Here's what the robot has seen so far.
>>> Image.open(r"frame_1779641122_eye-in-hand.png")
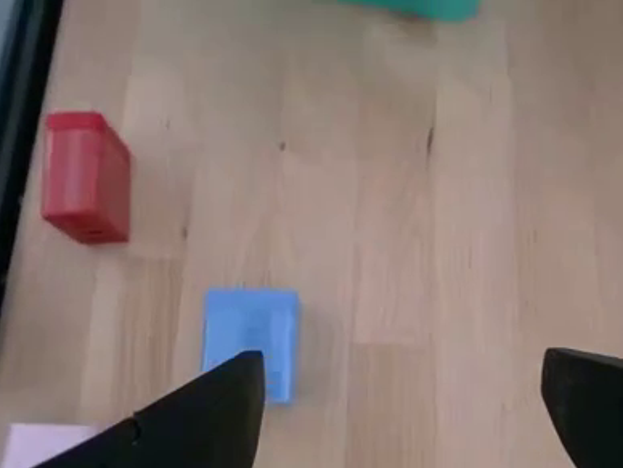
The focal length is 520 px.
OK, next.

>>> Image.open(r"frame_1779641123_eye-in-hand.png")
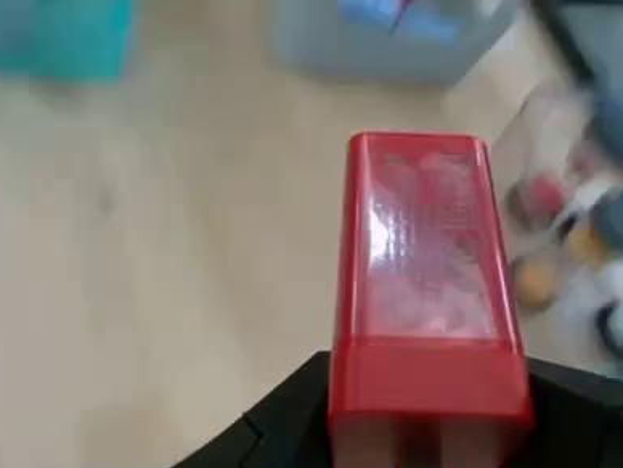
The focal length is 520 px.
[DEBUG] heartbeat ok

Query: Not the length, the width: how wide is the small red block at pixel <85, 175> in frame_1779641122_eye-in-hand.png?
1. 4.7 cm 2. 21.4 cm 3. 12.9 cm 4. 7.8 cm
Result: 1
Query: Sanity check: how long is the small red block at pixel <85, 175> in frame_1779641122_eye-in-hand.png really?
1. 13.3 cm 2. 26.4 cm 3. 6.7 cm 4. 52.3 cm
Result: 3
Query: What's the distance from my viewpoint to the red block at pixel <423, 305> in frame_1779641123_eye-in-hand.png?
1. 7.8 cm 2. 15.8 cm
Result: 1
